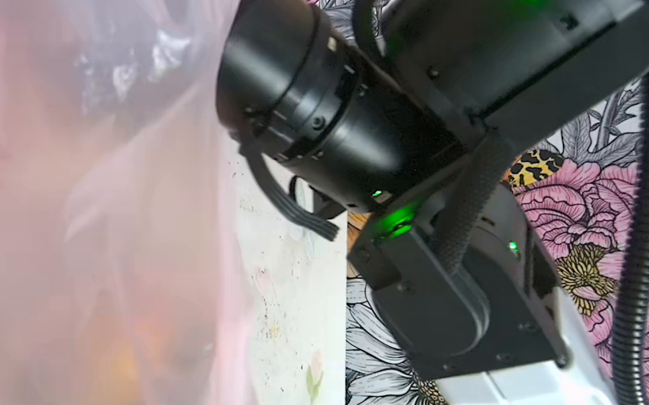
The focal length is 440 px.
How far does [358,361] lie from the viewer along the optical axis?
0.83 m

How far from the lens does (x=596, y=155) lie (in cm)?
76.8

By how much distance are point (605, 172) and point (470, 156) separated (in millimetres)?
655

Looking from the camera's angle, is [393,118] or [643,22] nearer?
[643,22]

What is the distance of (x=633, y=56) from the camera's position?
0.16 meters

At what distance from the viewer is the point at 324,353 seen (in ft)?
2.24

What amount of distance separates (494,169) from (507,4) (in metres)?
0.05

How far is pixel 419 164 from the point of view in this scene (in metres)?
0.21

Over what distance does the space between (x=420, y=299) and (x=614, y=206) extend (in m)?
0.66

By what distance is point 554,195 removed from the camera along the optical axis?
77.7cm

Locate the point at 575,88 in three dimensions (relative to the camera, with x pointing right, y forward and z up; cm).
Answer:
(7.4, 17.0, 3.3)

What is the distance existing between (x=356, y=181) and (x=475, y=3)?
0.07 m

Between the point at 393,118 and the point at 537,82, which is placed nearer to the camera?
the point at 537,82

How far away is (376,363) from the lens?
32.33 inches

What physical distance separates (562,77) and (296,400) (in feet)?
1.70

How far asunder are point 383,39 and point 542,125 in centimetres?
6.1

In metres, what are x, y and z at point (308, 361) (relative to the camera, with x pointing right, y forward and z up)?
(-0.027, 0.628, -0.208)

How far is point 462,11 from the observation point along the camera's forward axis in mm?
167

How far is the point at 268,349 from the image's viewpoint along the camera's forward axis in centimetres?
52.8

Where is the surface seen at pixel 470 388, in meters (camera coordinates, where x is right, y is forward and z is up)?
(0.062, 0.224, -0.080)
